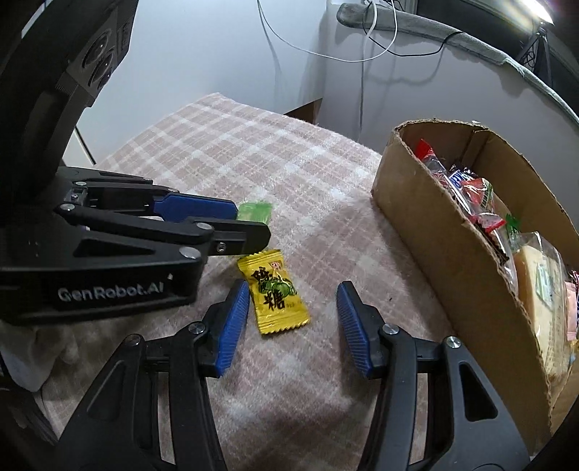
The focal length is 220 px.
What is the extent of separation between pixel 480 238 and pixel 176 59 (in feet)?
1.355

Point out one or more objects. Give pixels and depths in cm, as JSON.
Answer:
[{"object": "yellow candy packet", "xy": [274, 291], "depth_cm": 11.7}]

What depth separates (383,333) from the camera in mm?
72

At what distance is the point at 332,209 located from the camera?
0.158 meters

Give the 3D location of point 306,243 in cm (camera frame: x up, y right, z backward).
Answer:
(-1.0, 1.0, -14.2)

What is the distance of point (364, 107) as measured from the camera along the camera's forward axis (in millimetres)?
533

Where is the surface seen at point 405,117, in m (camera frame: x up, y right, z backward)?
(0.286, 0.296, -0.468)

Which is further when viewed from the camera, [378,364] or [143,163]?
[143,163]

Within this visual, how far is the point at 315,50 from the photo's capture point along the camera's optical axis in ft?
1.471

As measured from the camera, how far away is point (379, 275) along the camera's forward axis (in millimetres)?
127

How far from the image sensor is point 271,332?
0.344ft

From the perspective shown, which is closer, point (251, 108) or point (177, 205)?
point (177, 205)

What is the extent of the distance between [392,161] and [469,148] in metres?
0.128

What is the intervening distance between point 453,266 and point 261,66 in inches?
18.99

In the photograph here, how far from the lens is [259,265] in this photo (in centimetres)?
12.5

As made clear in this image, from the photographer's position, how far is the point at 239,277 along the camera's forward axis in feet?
0.422

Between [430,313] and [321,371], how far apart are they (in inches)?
2.90

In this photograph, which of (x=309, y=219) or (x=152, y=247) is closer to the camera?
(x=152, y=247)
